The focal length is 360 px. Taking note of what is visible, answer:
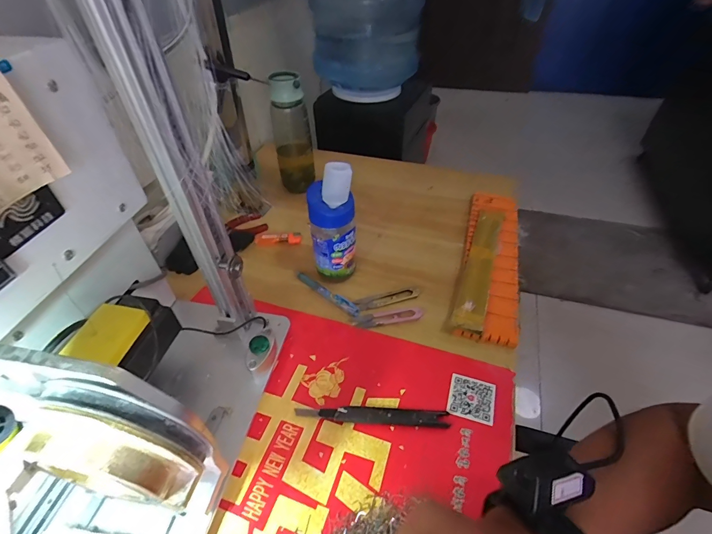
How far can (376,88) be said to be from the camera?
91.2 centimetres

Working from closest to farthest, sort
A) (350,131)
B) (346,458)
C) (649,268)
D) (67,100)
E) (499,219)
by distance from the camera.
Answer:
(67,100) < (346,458) < (499,219) < (350,131) < (649,268)

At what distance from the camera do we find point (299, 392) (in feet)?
1.414

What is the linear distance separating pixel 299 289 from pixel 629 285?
1.365 meters

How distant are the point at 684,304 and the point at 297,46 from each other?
152.9cm

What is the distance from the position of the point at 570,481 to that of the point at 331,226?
36.4 centimetres

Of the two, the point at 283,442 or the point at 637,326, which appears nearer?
the point at 283,442

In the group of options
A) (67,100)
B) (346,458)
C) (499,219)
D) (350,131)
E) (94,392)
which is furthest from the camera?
(350,131)

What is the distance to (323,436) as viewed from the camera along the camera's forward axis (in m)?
0.395

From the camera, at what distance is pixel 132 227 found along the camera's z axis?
0.414 meters

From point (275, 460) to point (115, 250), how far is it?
0.288 meters

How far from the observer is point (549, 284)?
1.383m

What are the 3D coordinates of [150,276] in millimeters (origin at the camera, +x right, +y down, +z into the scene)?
(-259, 12, 452)

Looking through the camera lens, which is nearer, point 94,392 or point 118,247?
point 94,392

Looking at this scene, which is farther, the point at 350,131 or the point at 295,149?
the point at 350,131

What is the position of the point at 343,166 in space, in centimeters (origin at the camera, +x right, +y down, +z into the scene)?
(-1.5, -12.4, 44.2)

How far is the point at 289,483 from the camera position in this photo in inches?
14.30

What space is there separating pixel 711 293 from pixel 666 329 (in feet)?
0.671

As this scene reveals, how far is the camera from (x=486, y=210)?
649 mm

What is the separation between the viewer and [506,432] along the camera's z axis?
0.393 m

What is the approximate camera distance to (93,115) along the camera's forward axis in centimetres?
30.5

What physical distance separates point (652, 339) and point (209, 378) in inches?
57.25

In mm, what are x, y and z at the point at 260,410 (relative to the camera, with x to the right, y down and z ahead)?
(-112, 168, 416)
